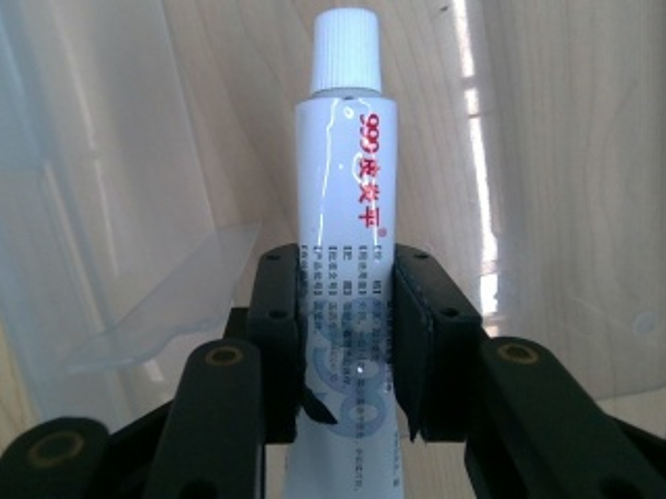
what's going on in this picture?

a black two-fingered gripper is holding a white capped tube with red and black chinese text, with clear plastic and a light wood-grain surface behind it.

How far away from the viewer does the point at (369, 152) sit? Tell me briefly.

Estimated at 8.8 centimeters.

How do the slippery tube at (344, 208) and the point at (627, 300) compare, which is closer to the camera? Tell me briefly.

The slippery tube at (344, 208), I think.

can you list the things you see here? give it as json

["white tube with a ribbed cap", "black gripper fingers", "clear plastic container", "light wood-grain surface"]

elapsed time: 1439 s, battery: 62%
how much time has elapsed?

1439 seconds have elapsed.

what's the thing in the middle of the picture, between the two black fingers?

it's a white squeeze tube with a ribbed white cap and red and black chinese writing on it.

